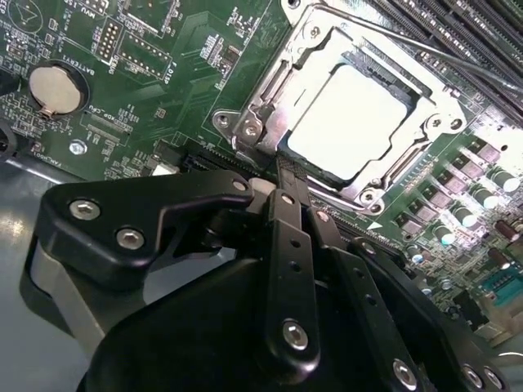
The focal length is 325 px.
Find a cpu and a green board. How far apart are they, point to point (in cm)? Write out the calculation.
Cpu: at (348, 123), depth ≈ 14.4 cm
Green board: at (187, 56), depth ≈ 13.5 cm
Offset in the image plane ≈ 7.5 cm
Depth offset = 14.4 - 13.5 = 0.9 cm
Straight-line distance = √(offset in the image plane² + depth offset²) = √(7.5² + 0.9²) = 7.6 cm
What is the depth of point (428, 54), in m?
0.136
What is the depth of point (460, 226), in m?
0.188
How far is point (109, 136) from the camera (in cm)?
15.2
